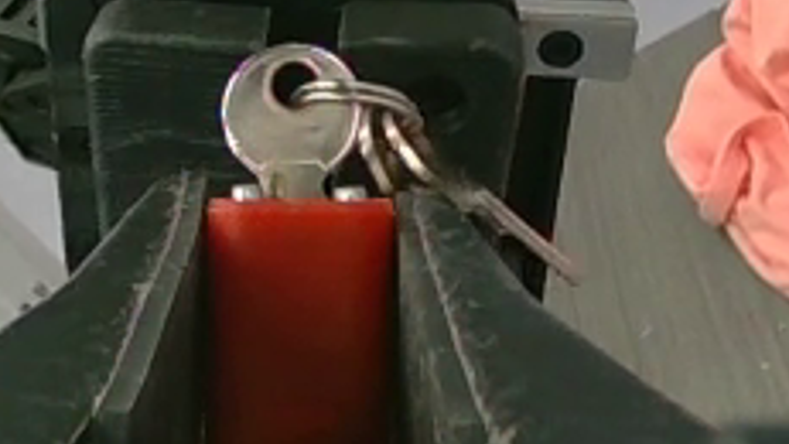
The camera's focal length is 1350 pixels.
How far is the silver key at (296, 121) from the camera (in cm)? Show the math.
True span ≈ 1.5 cm
Edge pixels: (223, 121), (363, 121)
Span in the image = 363 − 223 = 140 px
Depth = focal length × true span / span in the image = 1350 × 1.5 / 140 = 14.5 cm
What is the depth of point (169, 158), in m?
0.166
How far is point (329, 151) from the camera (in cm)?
14.1
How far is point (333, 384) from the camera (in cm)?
12.5
